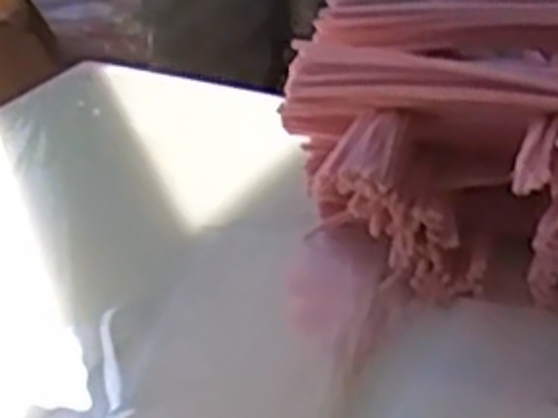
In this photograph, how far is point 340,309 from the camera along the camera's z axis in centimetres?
81.5

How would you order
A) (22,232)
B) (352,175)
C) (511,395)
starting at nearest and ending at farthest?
(511,395) → (352,175) → (22,232)

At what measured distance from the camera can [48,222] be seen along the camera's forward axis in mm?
1228

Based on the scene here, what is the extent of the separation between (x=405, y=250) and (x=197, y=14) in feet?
3.720

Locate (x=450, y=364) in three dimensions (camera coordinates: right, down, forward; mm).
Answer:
(111, 100, 726)

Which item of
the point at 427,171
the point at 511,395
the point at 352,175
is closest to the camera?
the point at 511,395

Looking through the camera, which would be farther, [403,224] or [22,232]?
[22,232]

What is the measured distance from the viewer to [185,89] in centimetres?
143.8

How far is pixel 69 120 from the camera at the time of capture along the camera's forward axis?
4.055 ft

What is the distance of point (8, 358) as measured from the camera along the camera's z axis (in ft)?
3.859

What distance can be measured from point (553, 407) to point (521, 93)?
249 mm

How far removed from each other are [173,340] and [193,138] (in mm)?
762

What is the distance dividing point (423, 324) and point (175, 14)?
3.679 feet

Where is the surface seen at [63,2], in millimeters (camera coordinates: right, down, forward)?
(-341, -327, 1765)

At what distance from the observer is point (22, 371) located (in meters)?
1.193

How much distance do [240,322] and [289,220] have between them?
0.748 feet

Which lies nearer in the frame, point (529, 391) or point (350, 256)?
point (529, 391)

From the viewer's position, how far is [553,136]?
762 millimetres

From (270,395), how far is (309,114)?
0.924 ft

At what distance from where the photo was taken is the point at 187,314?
763 millimetres

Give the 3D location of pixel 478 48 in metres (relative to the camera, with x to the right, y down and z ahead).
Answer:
(0.169, -0.137, 0.962)

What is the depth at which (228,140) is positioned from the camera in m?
1.523

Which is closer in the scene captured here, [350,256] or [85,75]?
[350,256]
